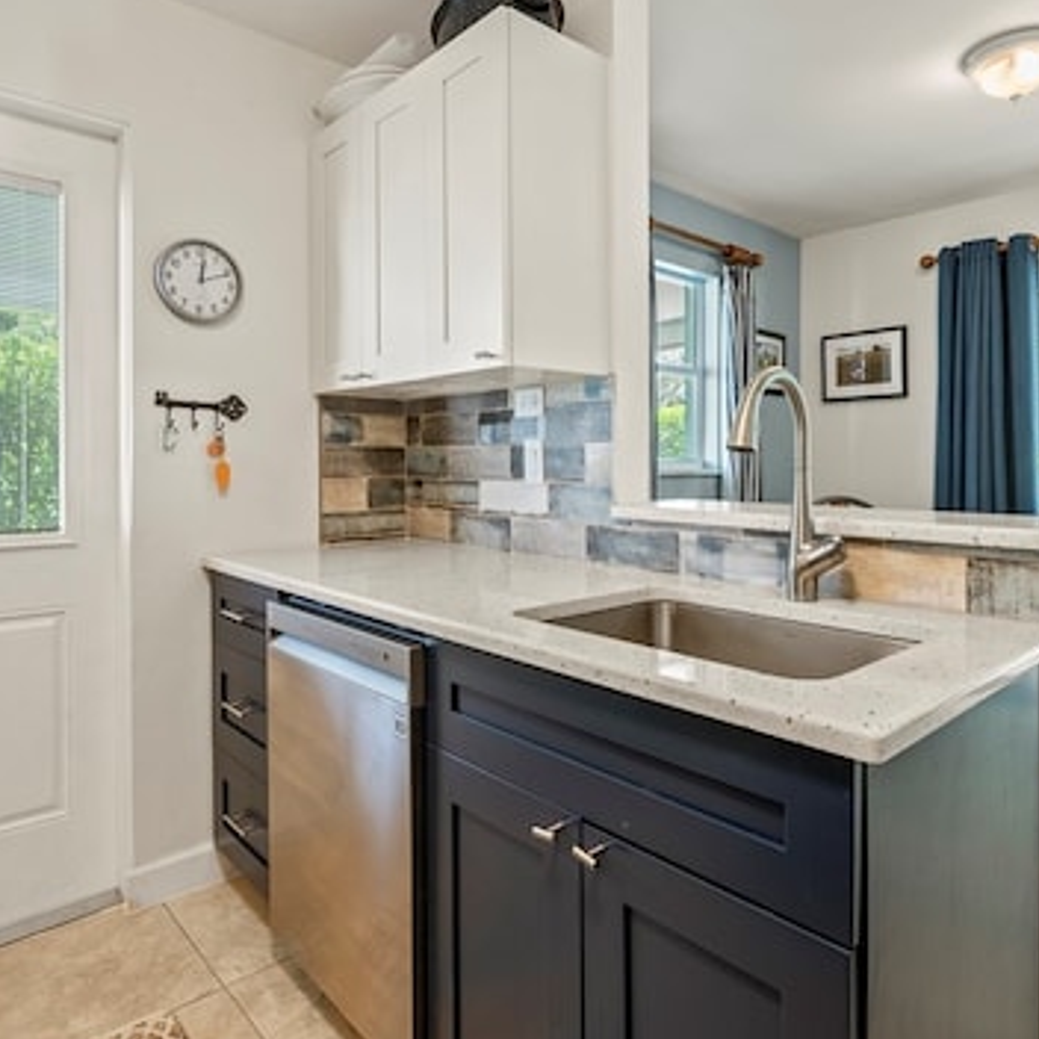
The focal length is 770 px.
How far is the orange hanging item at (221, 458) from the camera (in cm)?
223.2
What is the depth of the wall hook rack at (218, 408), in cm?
221.7
